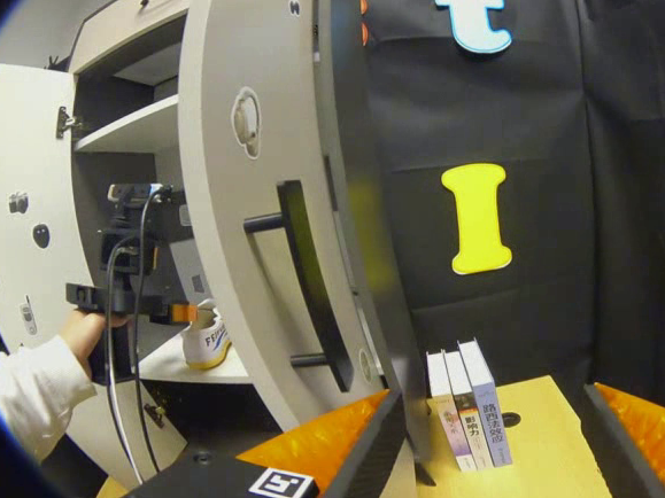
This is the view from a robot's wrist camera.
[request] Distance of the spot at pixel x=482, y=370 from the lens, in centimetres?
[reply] 54.6 cm
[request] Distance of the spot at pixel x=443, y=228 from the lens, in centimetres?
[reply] 96.4 cm
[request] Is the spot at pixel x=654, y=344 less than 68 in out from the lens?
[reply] yes
